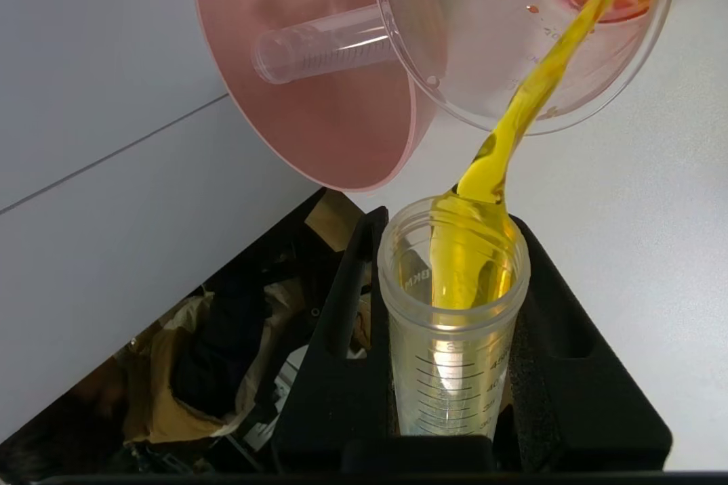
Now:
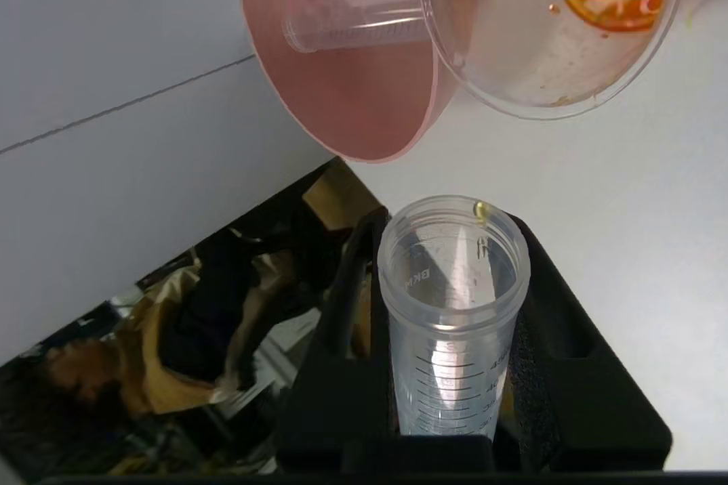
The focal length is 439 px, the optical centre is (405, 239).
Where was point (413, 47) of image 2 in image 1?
[387, 67]
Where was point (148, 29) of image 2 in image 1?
[119, 78]
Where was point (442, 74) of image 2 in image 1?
[419, 95]
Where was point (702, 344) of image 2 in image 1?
out of view
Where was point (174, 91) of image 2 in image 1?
[155, 137]
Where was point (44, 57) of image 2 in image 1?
[12, 121]
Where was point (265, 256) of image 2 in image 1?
[276, 290]
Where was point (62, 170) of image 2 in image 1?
[48, 230]
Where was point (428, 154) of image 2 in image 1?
[419, 173]
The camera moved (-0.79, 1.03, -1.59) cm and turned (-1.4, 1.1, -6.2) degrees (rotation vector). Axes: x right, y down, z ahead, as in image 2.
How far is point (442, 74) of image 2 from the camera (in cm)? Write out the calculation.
Match in image 1: (419, 95)
Lens distortion: small
Corrected for the turn = (419, 95) rotated by (1.4, -1.1, 6.2) degrees = (427, 85)
Parallax in x = 427 − 442 = -15 px
Pixels from centre = 427 − 405 = 22 px
Depth = (focal length × move right − pixels from centre × move ahead) ÷ parallax = (439 × (-0.79) − 22 × (-1.59)) ÷ (-15) = (-346.81 − (-34.98)) ÷ (-15) = -311.83 ÷ (-15) = 20.8 cm
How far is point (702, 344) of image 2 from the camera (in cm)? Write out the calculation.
Match in image 1: out of view, so can't triangulate
Depth by eye ≈ 27.8 cm
